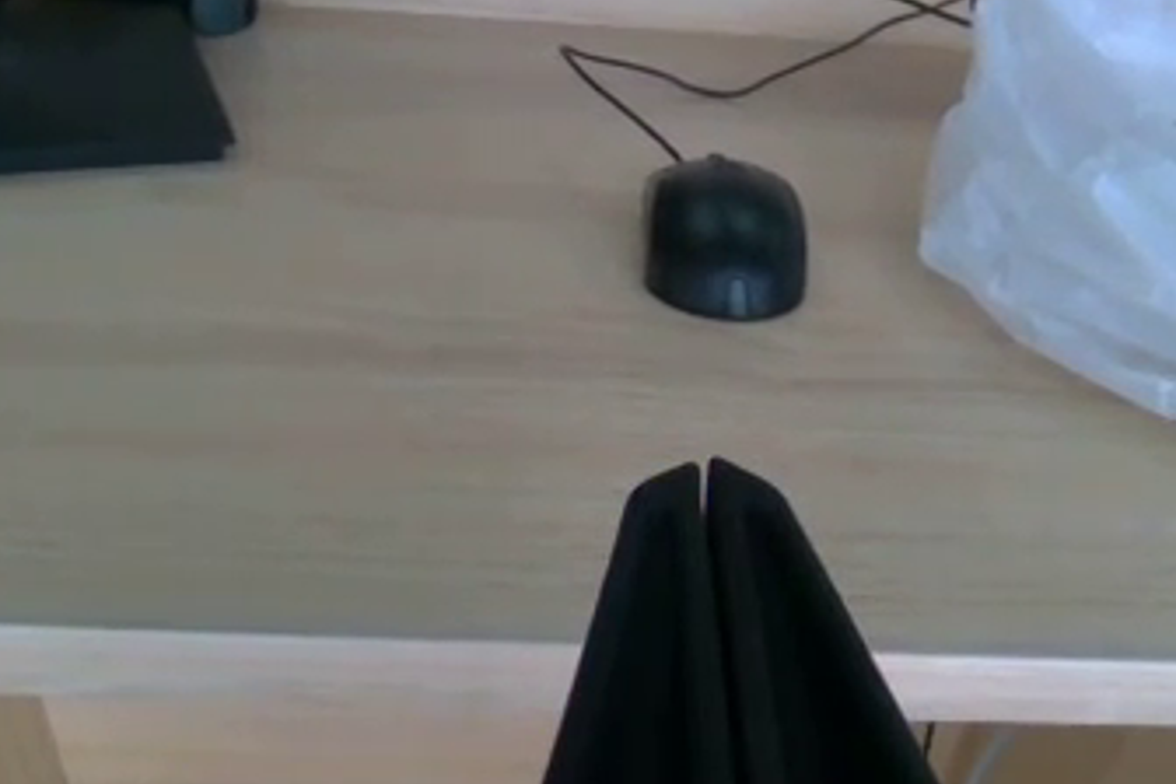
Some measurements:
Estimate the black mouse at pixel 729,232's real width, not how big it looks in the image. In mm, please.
49 mm
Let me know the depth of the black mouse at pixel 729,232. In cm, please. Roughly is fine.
35 cm.
